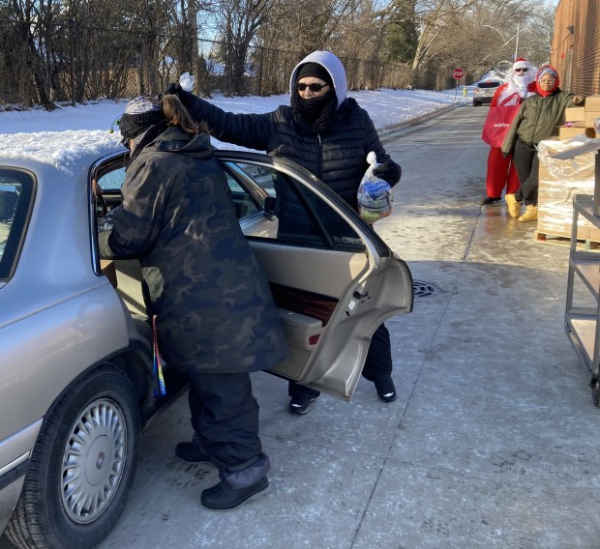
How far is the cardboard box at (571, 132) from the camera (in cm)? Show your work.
Endpoints: (558, 135), (585, 129)
True span ≈ 28.0 cm
Span in pixels = √((585 - 558)² + (135 - 129)²) = 28 px
Focal length ≈ 630 px
Distance = focal length · true span / span in pixels = 630 · 28.0 / 28 = 630.0 cm
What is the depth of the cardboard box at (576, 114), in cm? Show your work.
Endpoints: (564, 114), (585, 114)
True span ≈ 20.8 cm
Span in pixels = 585 - 564 = 21 px
Distance = focal length · true span / span in pixels = 630 · 20.8 / 21 = 624.0 cm
